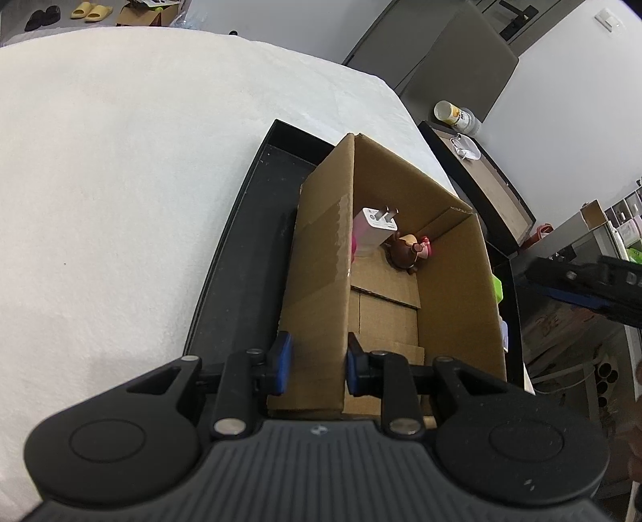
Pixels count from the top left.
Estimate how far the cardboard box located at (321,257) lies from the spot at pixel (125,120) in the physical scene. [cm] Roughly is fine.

24 centimeters.

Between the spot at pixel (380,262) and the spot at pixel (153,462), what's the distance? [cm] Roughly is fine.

25 centimeters.

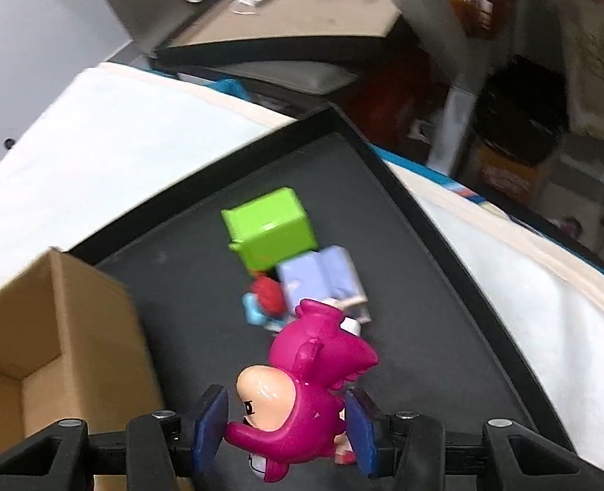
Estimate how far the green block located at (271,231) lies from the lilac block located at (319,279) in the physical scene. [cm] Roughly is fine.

5 centimeters.

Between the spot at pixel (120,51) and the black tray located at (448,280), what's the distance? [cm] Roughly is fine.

157 centimeters.

